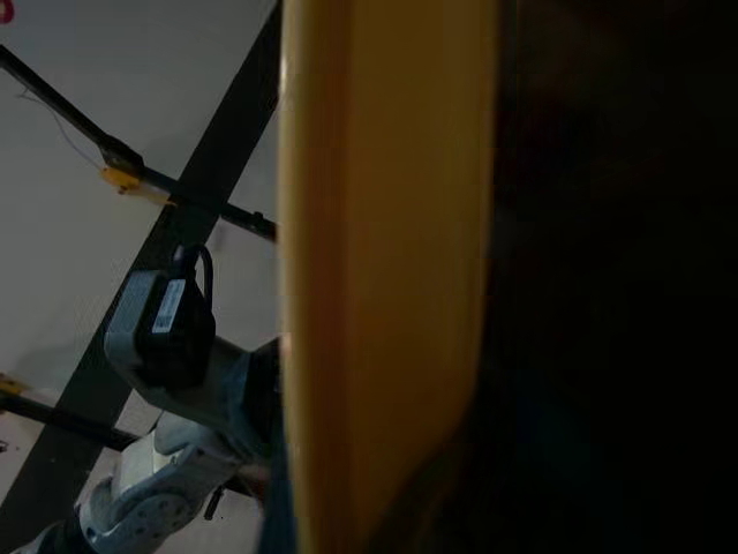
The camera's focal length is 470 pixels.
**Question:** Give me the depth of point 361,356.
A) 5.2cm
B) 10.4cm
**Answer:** B)

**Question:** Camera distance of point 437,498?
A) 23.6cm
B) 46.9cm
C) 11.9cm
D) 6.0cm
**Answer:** C)

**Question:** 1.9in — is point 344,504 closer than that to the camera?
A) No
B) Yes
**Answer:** A)

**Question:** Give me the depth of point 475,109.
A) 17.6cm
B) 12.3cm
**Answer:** B)

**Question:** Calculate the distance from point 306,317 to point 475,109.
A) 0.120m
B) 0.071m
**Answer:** B)

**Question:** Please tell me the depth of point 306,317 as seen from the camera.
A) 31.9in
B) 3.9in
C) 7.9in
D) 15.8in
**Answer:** B)

